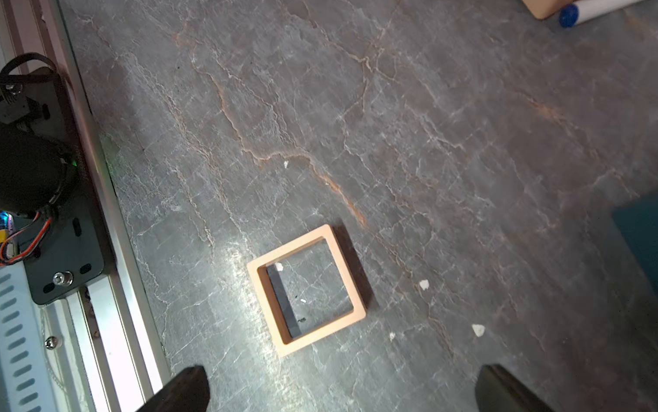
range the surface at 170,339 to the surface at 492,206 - 27.7 cm.
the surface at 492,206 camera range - 22.4 cm.
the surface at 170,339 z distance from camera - 23.9 cm.
